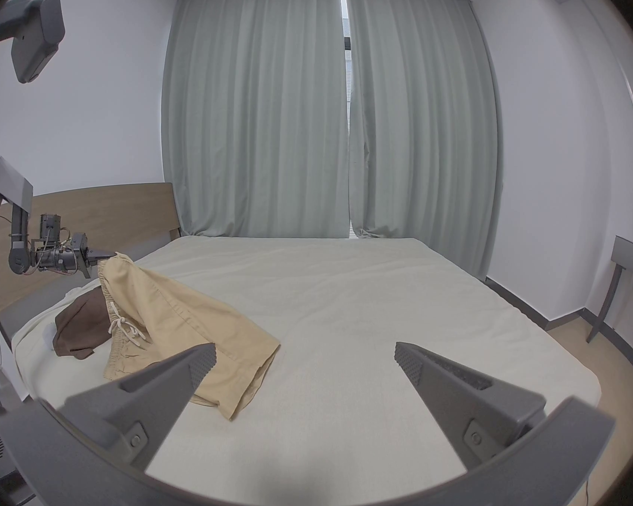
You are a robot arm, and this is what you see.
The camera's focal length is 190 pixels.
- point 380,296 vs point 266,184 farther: point 266,184
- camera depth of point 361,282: 0.77m
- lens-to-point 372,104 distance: 1.11m
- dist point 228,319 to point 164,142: 1.66m
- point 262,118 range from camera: 1.16m
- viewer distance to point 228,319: 0.43m
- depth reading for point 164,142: 1.16m
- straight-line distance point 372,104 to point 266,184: 0.96m
